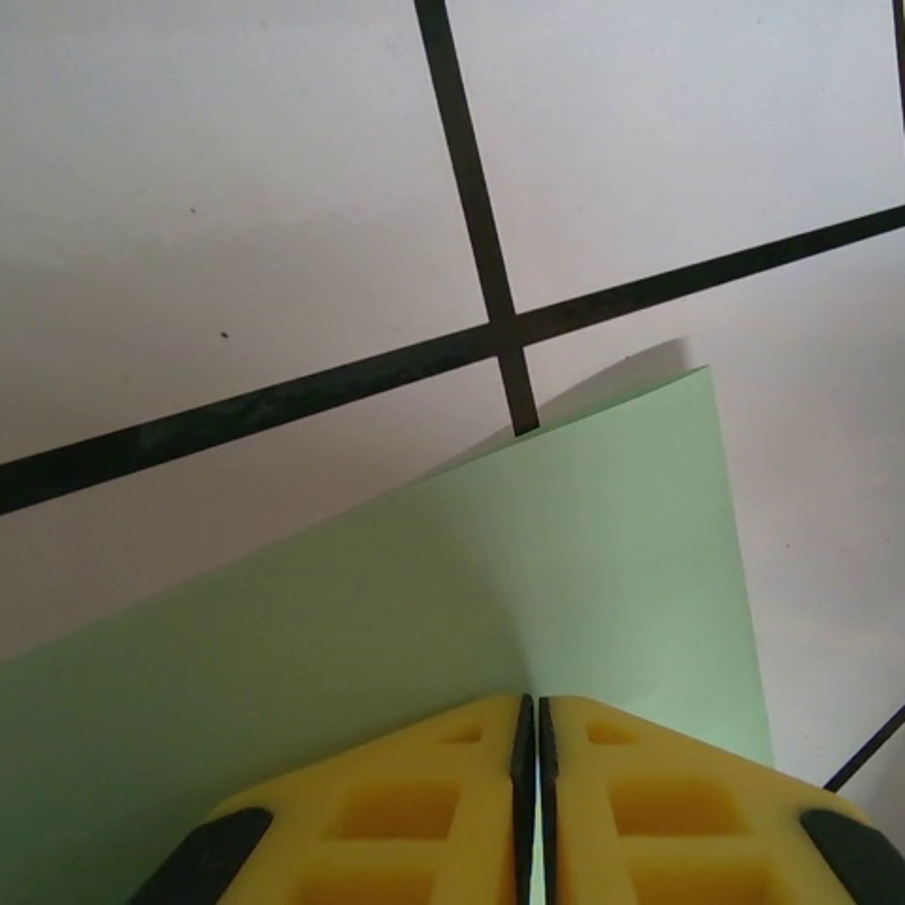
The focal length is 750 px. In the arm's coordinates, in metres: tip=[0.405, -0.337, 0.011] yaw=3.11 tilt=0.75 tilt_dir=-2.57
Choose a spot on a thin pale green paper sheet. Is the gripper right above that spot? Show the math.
Thin pale green paper sheet: pixel (568, 564)
Where the gripper would land: (522, 721)
Offset right in the picture ≈ 0.006 m
Offset up in the picture ≈ 0.019 m
Picture right, in the arm's axes = (cos(yaw), sin(yaw)) = (cos(3.11), sin(3.11)) = (-1.000, 0.032)
Picture up, in the arm's axes = (-sin(yaw), cos(yaw)) = (-0.032, -1.000)
Move = offset right * picture right + offset up * picture up = 0.006 * (-1.000, 0.032) + 0.019 * (-0.032, -1.000) = (-0.007, -0.019) m
Target = tip + move = (0.405, -0.337) + (-0.007, -0.019) = (0.398, -0.356) m
Distance to move = sqrt((-0.007)^2 + (-0.019)^2) = 0.02025 m
Lined up (within 0.02 m)? 0.02025 >= 0.02, so no
